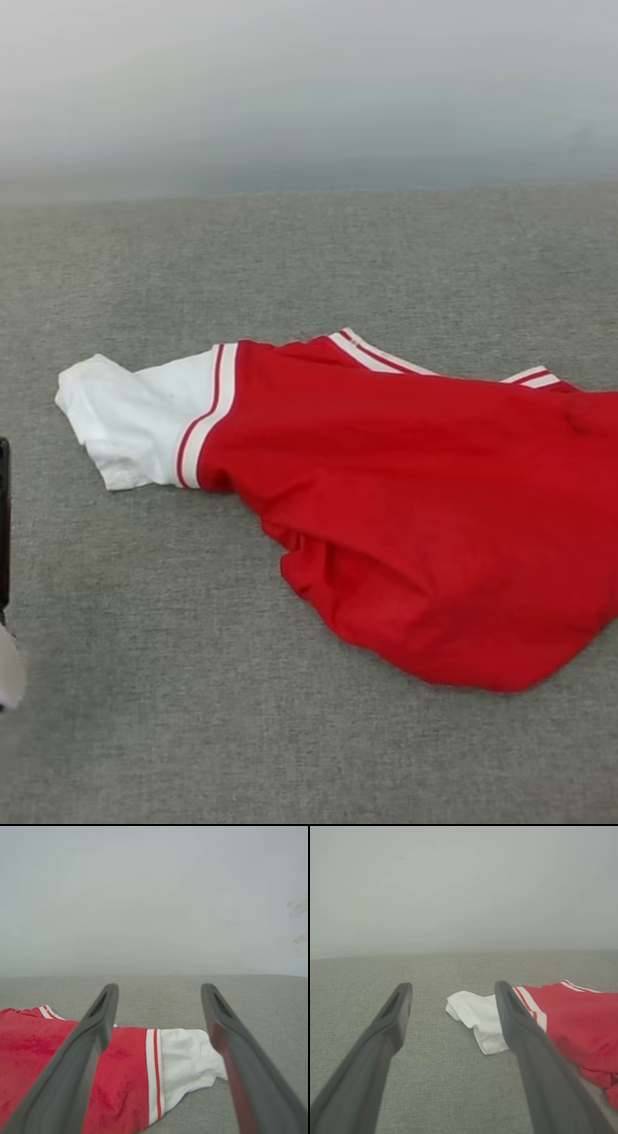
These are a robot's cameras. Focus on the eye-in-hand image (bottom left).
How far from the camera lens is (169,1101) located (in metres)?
0.22

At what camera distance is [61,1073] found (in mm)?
63

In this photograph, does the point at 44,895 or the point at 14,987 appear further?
the point at 44,895

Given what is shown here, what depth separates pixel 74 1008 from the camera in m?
0.37

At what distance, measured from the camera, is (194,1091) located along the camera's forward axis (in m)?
0.24

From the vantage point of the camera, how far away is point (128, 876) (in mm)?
517

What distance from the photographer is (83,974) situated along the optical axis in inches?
26.60

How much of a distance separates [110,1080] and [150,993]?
209mm

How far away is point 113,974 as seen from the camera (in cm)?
66.4

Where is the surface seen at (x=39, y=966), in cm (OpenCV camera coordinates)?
(-37.3, -4.4, 67.8)

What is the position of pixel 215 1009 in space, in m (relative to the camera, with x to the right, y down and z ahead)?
(0.025, 0.012, 0.086)

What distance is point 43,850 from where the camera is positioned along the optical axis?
19.81 inches

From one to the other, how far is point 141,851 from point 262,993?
417 millimetres

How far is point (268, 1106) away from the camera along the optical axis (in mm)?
54

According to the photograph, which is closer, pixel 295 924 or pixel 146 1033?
pixel 146 1033

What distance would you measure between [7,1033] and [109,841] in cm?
45.8

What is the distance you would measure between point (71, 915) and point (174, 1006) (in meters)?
0.41

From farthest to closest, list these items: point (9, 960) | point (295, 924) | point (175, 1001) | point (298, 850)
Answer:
point (9, 960) > point (295, 924) > point (298, 850) > point (175, 1001)

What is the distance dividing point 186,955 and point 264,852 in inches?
12.27

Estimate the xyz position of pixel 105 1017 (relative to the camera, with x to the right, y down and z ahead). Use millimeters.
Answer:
(-20, 15, 86)

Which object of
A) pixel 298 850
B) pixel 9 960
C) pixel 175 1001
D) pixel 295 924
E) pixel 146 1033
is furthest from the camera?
pixel 9 960

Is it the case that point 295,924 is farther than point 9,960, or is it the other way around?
point 9,960
